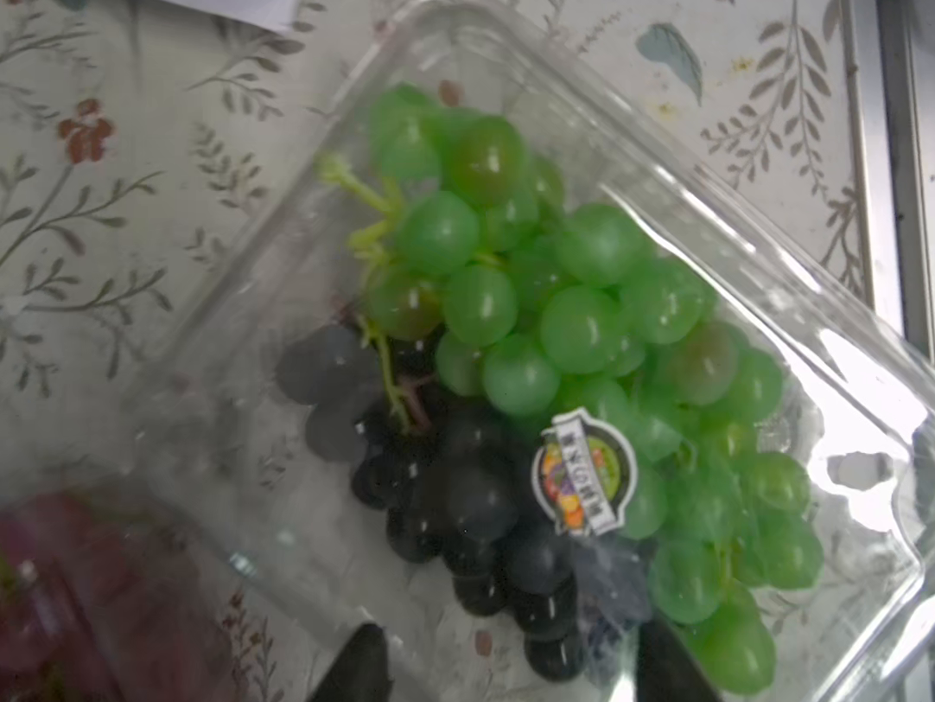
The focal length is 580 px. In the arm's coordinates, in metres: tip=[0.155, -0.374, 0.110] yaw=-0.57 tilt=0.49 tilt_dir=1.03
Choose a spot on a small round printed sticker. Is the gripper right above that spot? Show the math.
Small round printed sticker: pixel (582, 469)
Spot straight below the gripper: (510, 544)
Gap right in the picture ≈ 0.016 m
Gap up in the picture ≈ 0.022 m
Picture right, in the arm's axes = (cos(yaw), sin(yaw)) = (cos(-0.57), sin(-0.57)) = (0.842, -0.540)
Picture up, in the arm's axes = (-sin(yaw), cos(yaw)) = (0.540, 0.842)
Move = gap right * picture right + gap up * picture up = 0.016 * (0.842, -0.540) + 0.022 * (0.540, 0.842) = (0.025, 0.010) m
Goal = tip + move = (0.155, -0.374) + (0.025, 0.010) = (0.180, -0.364) m
Distance to move = sqrt(0.025^2 + 0.010^2) = 0.027 m
Lined up (within 0.02 m)? 0.027 >= 0.02, so no
